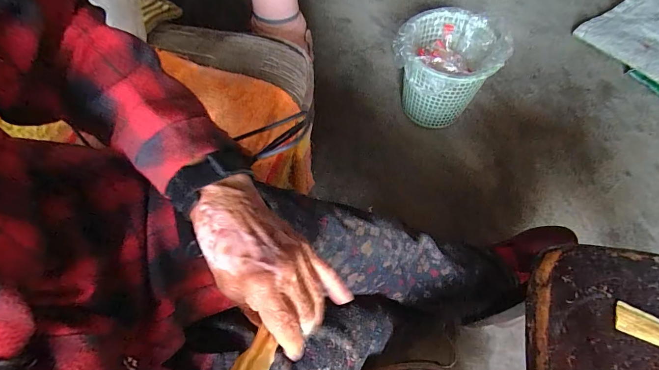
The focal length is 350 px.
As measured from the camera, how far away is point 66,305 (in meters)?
0.261

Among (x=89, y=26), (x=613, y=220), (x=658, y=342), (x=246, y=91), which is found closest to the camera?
(x=89, y=26)

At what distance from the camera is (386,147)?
3.172ft

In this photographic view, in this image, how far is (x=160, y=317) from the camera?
0.314 metres

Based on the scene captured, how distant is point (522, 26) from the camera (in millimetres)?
1226

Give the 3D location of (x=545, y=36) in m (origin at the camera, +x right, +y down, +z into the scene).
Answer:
(0.783, -0.536, 1.222)

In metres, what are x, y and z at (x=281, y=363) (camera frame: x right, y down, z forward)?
(-0.050, 0.186, 0.360)

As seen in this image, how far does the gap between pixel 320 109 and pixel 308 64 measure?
0.407 meters

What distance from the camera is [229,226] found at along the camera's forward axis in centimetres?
26.0

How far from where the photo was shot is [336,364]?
38.8 centimetres

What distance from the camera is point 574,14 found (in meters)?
1.246

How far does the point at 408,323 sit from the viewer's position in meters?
0.490

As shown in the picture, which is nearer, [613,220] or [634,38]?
[613,220]

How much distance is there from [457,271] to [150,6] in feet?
2.169

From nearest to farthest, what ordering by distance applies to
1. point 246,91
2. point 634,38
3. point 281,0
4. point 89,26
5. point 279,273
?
point 279,273 → point 89,26 → point 246,91 → point 281,0 → point 634,38

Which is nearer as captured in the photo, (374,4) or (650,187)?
(650,187)

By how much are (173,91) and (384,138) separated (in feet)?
2.421

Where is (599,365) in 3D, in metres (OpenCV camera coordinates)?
(0.269, 0.180, 0.326)

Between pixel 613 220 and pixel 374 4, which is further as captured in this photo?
pixel 374 4

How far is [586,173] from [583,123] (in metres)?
0.192

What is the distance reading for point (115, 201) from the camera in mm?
326

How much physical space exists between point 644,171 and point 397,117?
0.706 metres

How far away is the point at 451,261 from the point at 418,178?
467 mm
